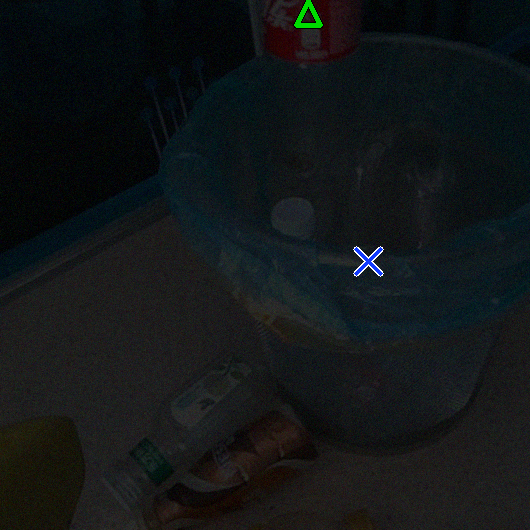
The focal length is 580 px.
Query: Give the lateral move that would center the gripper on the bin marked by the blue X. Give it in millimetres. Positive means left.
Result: -21
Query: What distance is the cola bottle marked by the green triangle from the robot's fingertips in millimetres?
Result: 284
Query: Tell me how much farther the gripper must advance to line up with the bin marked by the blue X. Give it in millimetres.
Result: 205
